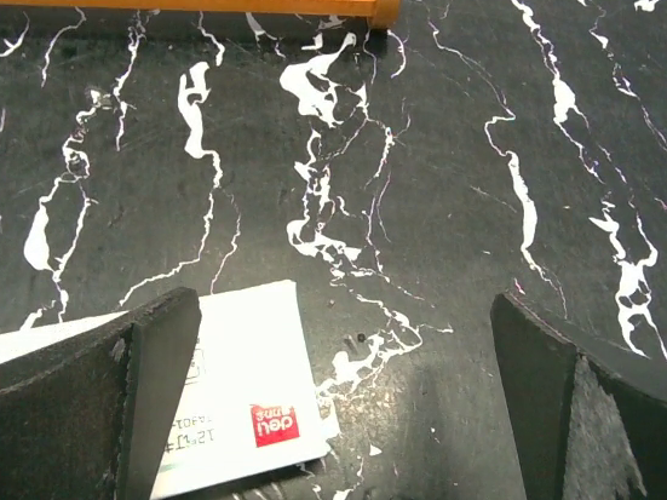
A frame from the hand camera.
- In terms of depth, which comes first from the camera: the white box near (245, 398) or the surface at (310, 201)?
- the white box near (245, 398)
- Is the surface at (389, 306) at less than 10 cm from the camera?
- no
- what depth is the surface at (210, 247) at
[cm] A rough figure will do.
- 21 cm
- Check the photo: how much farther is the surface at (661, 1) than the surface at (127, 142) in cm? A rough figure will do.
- 7 cm
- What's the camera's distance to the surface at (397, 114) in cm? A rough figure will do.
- 24 cm
